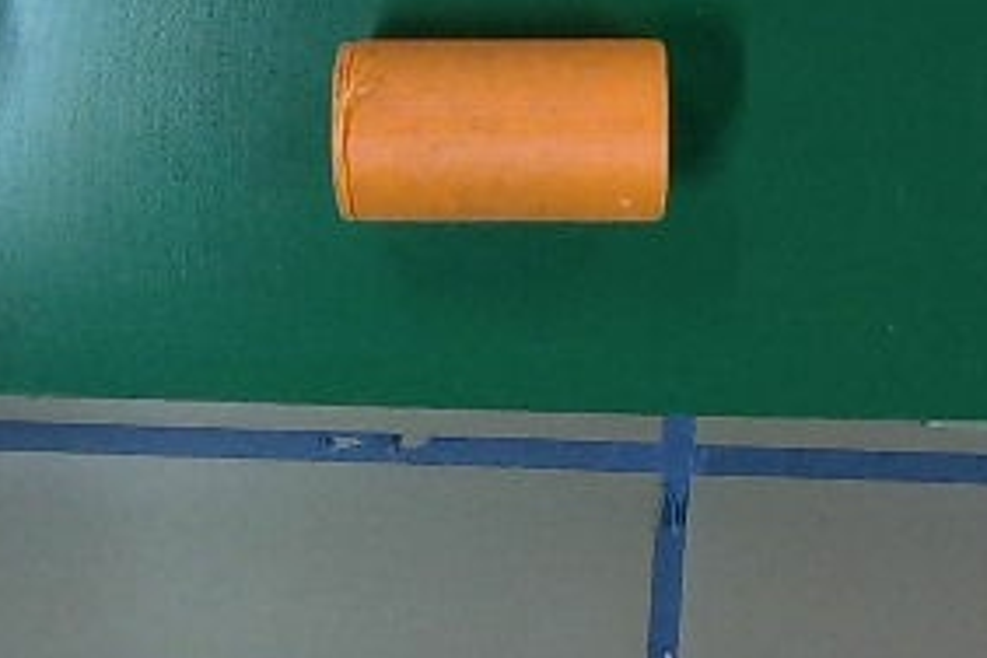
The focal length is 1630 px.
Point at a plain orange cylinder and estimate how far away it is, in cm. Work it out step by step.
Location: (453, 131)
Edges: (334, 131), (666, 131)
Size in pixels = 666 − 334 = 332 px
Real size ≈ 7.8 cm
Depth = focal length × real size / size in pixels = 1630 × 7.8 / 332 = 38.3 cm
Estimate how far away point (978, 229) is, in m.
0.427
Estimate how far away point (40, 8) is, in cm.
42.2
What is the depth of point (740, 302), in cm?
43.1
